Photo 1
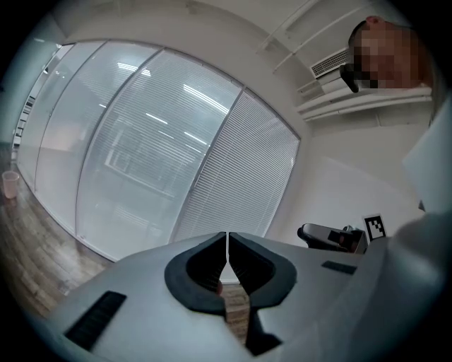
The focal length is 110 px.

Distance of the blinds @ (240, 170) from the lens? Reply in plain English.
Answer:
Along the camera's viewing axis, the blinds @ (240, 170) are 109.7 centimeters out.
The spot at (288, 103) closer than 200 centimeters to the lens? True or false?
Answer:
True.
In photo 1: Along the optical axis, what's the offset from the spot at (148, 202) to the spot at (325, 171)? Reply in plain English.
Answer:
The extra depth of the spot at (325, 171) over the spot at (148, 202) is 37.2 centimeters.
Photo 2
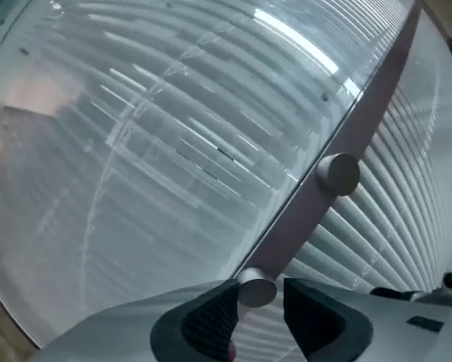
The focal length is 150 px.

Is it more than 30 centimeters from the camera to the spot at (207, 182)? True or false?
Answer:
False.
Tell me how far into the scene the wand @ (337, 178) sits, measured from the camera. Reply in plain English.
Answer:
The wand @ (337, 178) has a depth from the camera of 8.2 centimeters.
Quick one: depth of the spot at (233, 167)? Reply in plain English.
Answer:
Relative to the camera, the spot at (233, 167) sits at a depth of 12.7 centimeters.
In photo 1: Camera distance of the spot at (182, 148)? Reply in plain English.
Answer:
The spot at (182, 148) appears at a camera distance of 87.4 centimeters.
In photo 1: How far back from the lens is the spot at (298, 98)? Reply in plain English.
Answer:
The z-distance from the camera to the spot at (298, 98) is 133.8 centimeters.
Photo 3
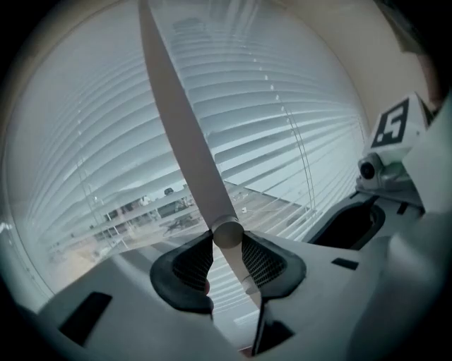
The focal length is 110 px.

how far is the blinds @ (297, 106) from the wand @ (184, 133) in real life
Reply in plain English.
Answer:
The real-world distance between the wand @ (184, 133) and the blinds @ (297, 106) is approximately 21.2 centimeters.
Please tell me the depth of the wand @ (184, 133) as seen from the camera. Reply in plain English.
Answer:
The wand @ (184, 133) sits 9.4 centimeters from the camera.
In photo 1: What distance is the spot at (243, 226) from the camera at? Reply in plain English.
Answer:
From where the picture was taken, the spot at (243, 226) is about 118.0 centimeters away.
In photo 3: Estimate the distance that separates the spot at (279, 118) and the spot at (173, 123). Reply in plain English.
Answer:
Straight-line distance, the spot at (279, 118) to the spot at (173, 123): 15.8 centimeters.
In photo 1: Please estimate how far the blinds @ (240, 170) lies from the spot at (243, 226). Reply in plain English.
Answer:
Between the blinds @ (240, 170) and the spot at (243, 226), the distance is 65.8 centimeters.
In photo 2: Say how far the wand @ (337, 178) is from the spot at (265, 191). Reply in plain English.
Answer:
Measured point to point, the wand @ (337, 178) and the spot at (265, 191) are 6.0 centimeters apart.
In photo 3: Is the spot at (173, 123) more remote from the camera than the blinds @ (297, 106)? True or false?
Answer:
False.
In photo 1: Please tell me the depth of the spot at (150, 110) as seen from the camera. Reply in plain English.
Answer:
The estimated depth of the spot at (150, 110) from the camera is 72.8 centimeters.
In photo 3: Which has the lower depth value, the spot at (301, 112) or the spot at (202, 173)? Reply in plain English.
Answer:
Of the spot at (301, 112) and the spot at (202, 173), nearest the camera position is the spot at (202, 173).
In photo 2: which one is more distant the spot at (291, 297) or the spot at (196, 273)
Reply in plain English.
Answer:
Between the spot at (291, 297) and the spot at (196, 273), the object deeper in the scene is the spot at (196, 273).
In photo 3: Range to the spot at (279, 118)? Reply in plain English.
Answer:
The distance between the camera and the spot at (279, 118) comes out to 15.1 centimeters.
